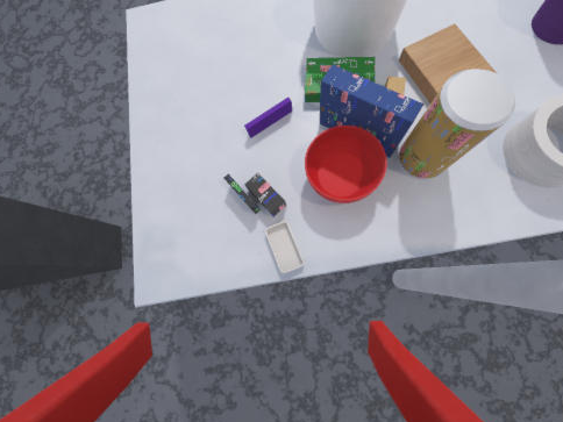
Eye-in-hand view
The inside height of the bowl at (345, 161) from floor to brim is 0.039 meters.
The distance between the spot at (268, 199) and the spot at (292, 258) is 0.086 meters.
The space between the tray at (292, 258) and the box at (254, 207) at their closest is 0.028 meters.
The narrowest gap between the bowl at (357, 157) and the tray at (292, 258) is 0.056 meters.
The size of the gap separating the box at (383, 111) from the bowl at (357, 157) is 0.006 meters.
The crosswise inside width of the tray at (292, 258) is 0.030 meters.
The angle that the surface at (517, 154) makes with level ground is 90 deg.
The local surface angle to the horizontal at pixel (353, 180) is 0 deg.
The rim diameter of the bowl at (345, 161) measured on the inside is 0.097 meters.
